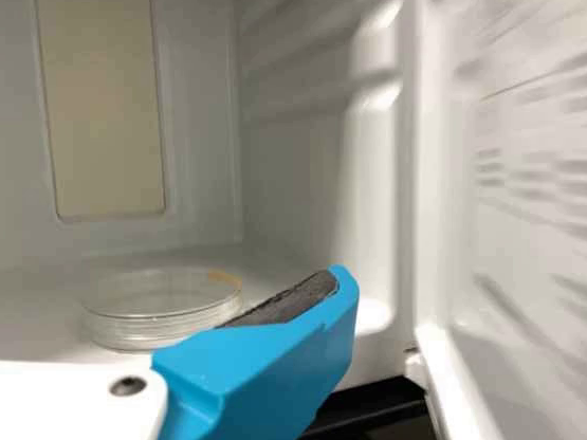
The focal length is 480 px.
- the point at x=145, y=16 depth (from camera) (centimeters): 45.0
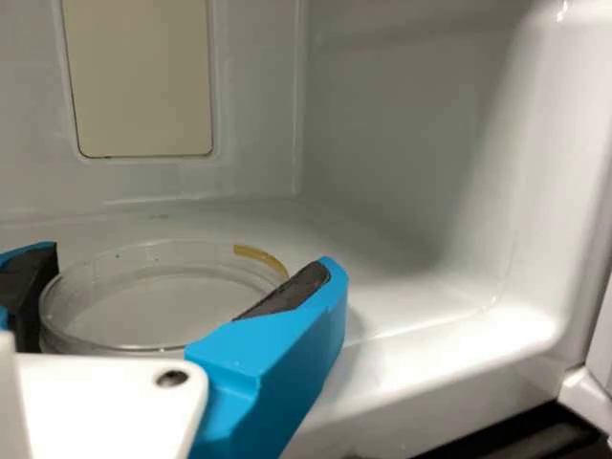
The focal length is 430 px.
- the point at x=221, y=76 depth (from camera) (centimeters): 35.0
